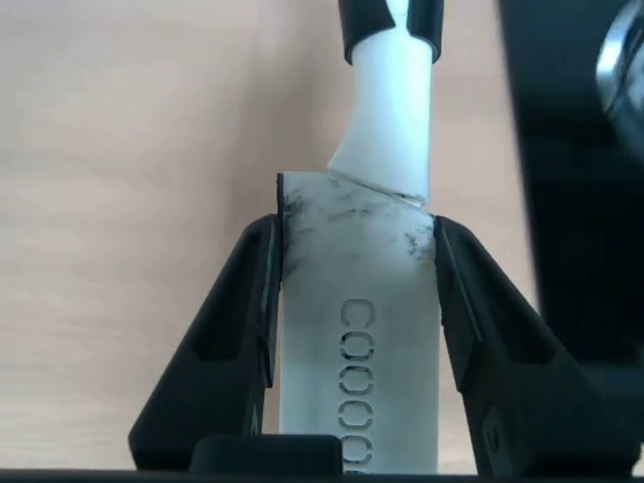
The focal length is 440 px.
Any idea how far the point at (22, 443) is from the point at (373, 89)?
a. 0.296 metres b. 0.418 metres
a

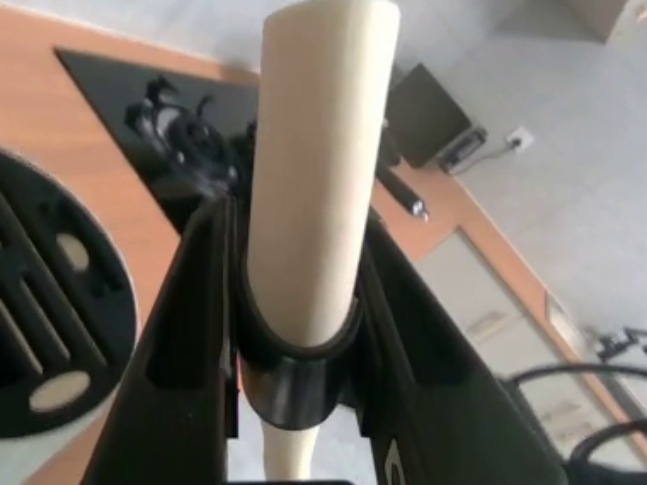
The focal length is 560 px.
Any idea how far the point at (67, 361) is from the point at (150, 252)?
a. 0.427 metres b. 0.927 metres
a

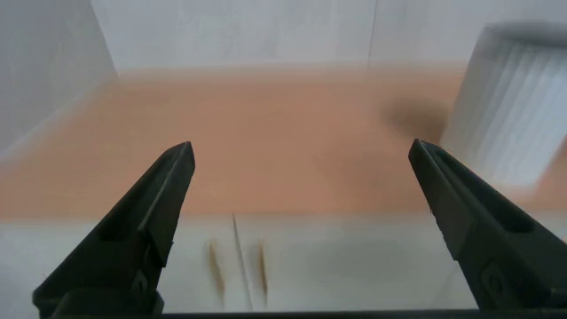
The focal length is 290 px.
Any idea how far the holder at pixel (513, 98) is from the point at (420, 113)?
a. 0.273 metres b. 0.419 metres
a

